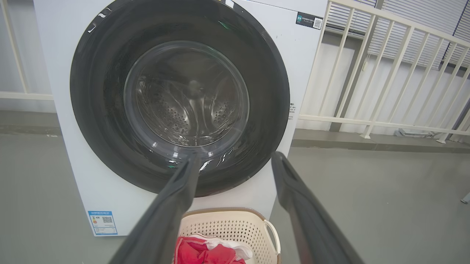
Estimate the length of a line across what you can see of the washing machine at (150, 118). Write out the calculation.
True span: about 59.8 cm
Edge pixels: (58, 118), (297, 118)
Apparent span = 297 - 58 = 239 px
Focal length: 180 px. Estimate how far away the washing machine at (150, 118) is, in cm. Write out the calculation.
Depth = focal length * true span / apparent span = 180 * 59.8 / 239 = 45.0 cm
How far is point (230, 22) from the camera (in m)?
0.352
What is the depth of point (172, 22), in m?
0.346
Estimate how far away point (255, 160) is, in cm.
49.6
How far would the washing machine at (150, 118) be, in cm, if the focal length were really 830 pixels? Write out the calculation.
Depth = focal length * true span / apparent span = 830 * 59.8 / 239 = 207.7 cm
